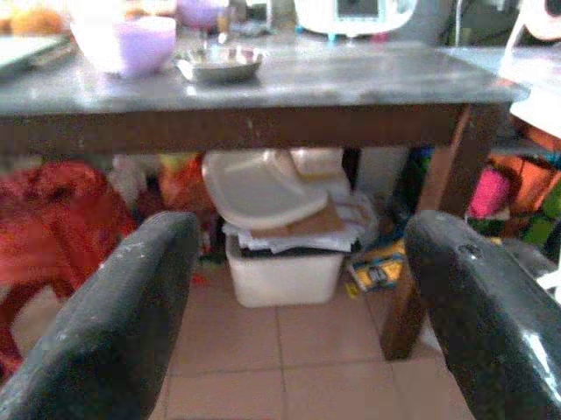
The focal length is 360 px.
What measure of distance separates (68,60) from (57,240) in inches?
12.55

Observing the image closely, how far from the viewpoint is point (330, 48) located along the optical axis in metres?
0.71

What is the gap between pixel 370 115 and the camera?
0.51 m

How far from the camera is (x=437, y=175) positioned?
2.004 feet

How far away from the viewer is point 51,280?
2.230 feet

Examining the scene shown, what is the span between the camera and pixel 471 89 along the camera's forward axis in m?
0.49

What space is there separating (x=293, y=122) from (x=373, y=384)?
70.3 cm

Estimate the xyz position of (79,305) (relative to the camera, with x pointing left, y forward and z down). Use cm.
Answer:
(3.4, 6.0, 1.6)

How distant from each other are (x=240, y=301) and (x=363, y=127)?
0.70m

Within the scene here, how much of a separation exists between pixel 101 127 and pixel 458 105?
497 mm

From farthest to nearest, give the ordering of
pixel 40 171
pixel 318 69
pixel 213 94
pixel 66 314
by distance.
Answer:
pixel 40 171 → pixel 318 69 → pixel 213 94 → pixel 66 314

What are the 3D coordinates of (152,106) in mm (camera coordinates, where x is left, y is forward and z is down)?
(162, 446, -130)

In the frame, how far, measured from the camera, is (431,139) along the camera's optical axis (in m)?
0.55

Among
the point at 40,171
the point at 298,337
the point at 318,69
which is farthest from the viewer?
the point at 298,337

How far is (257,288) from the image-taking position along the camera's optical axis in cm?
99.8

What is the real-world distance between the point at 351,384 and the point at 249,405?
25.5 centimetres

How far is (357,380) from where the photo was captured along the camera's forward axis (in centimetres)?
88.5

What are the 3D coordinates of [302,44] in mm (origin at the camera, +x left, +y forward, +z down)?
(-45, 738, -346)

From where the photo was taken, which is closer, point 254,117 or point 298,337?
point 254,117

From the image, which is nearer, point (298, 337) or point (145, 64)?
point (145, 64)

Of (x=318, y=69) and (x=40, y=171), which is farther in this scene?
(x=40, y=171)

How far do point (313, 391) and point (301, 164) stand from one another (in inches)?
24.63

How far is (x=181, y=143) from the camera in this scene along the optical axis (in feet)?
1.64
